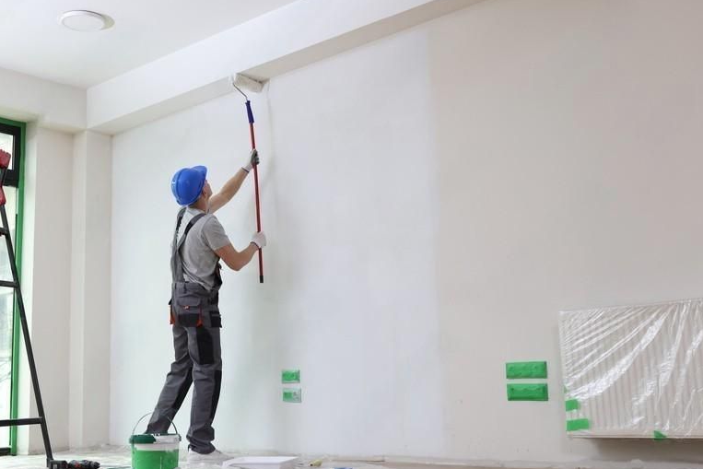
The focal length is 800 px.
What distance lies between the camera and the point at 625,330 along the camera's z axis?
3.35 m

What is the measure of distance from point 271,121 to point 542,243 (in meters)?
1.97

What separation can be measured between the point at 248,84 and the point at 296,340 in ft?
5.28

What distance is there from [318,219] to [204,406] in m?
1.24

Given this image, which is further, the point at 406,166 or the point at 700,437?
the point at 406,166

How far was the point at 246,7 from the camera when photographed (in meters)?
4.77

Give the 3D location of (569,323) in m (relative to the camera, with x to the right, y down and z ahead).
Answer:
(0.95, 0.39, 3.50)

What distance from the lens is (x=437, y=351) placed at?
4.00 meters

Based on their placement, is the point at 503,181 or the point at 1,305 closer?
the point at 503,181

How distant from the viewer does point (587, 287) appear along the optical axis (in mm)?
3574

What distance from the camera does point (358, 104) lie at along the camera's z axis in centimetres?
449

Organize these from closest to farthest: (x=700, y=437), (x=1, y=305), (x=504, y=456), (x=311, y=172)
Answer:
(x=700, y=437)
(x=504, y=456)
(x=311, y=172)
(x=1, y=305)

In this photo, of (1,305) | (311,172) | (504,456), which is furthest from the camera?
(1,305)

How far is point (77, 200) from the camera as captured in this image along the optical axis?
19.1 feet

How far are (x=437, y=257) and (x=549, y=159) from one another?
29.3 inches

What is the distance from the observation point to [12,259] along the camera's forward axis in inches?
170

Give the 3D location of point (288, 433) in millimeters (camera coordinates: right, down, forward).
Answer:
(-358, 1135, 4546)

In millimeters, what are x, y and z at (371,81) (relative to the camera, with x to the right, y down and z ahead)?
(113, -856, 4461)

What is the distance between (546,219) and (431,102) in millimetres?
914

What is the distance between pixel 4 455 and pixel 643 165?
441 centimetres

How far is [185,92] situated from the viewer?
5176 millimetres

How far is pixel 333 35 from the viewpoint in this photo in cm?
446
